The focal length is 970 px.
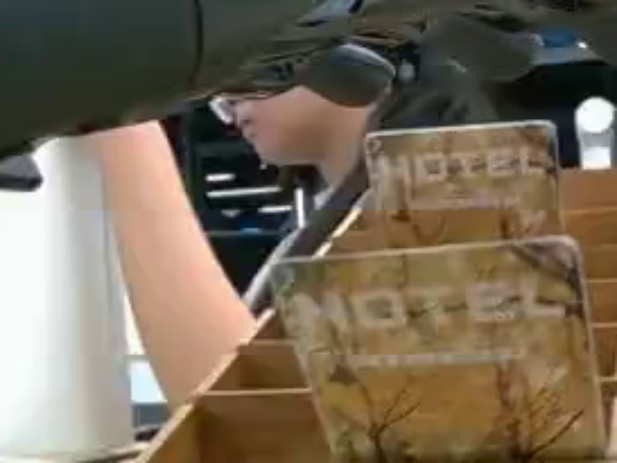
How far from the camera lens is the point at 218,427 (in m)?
0.23

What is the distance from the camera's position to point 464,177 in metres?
0.27

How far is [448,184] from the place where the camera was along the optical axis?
0.27 m

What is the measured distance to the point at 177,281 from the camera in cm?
73.1

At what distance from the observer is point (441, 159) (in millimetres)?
273

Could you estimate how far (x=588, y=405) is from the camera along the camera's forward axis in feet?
0.55
